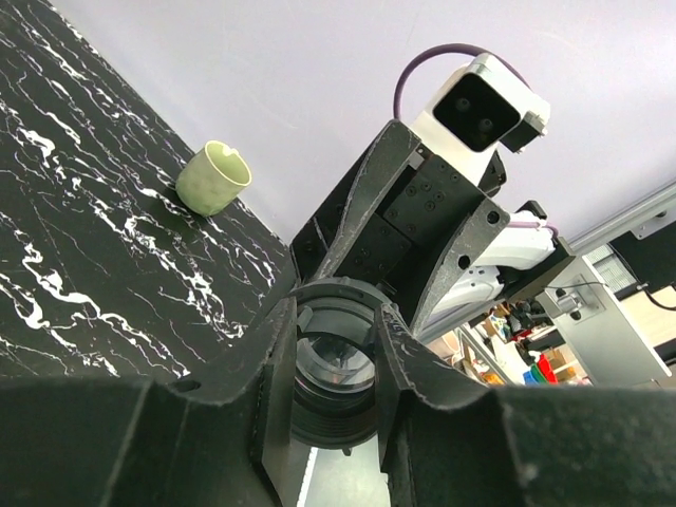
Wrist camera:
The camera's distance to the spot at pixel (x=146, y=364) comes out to 0.433 meters.
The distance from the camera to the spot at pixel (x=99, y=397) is 0.033 meters.
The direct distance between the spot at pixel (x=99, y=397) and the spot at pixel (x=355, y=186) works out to 0.200 meters.
